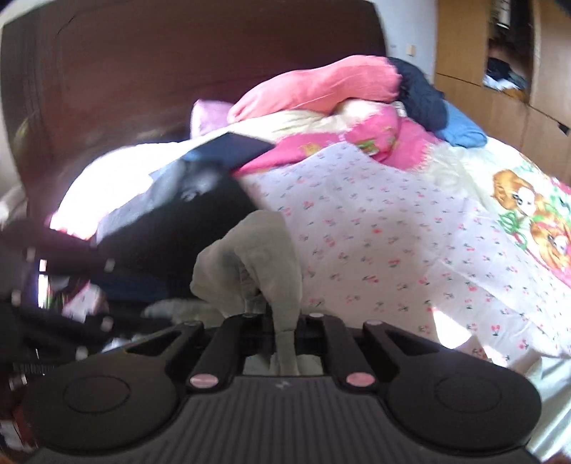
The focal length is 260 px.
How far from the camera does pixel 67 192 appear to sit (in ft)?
1.427

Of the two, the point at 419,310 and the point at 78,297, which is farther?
the point at 78,297

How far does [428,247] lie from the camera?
330mm

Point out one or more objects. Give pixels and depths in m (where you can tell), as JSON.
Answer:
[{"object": "headboard", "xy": [178, 71], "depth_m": 0.598}, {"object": "pants", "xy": [260, 257]}]

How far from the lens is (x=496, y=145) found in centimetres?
71.4

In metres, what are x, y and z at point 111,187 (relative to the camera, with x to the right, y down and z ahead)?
(-0.348, -0.107, 0.455)

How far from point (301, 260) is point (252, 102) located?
0.451m

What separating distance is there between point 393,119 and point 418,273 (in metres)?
0.577

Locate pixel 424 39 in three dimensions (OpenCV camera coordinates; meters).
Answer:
(1.072, -1.506, 1.345)

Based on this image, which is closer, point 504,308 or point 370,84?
point 504,308

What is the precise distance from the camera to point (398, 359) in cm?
6.1

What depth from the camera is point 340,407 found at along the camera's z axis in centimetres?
4.7

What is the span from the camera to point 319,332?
88mm

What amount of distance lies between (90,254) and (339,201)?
1.162 ft

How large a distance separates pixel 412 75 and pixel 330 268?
2.435 ft

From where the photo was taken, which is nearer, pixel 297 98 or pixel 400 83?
pixel 297 98

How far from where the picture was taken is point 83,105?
47.8 centimetres

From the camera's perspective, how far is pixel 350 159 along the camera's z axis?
537 mm
